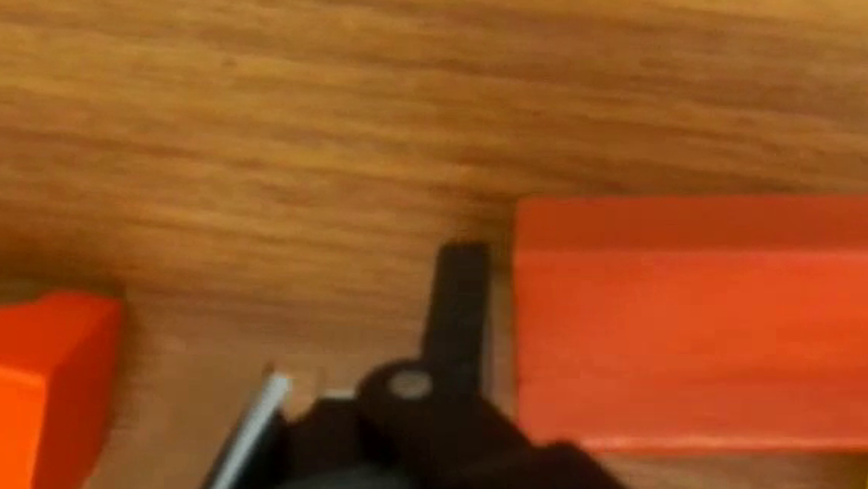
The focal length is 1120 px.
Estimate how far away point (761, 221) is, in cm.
15.3
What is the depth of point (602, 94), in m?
0.166
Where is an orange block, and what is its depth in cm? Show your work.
Pixel: (735, 321)
Edge pixels: (745, 196), (745, 448)
Apparent size = 448 - 196 = 252 px
True size ≈ 3.5 cm
Depth = focal length · true size / apparent size = 1120 · 3.5 / 252 = 15.6 cm
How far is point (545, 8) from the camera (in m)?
0.163
